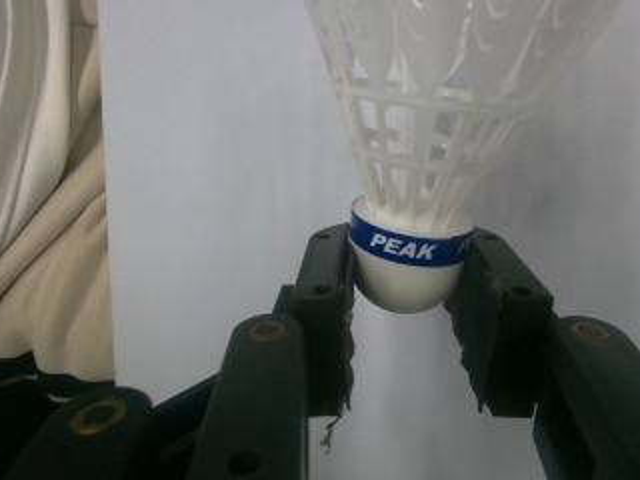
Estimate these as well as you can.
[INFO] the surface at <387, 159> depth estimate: 6.3 centimeters
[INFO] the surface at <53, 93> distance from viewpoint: 21.7 centimeters
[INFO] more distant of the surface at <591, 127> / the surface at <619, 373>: the surface at <591, 127>
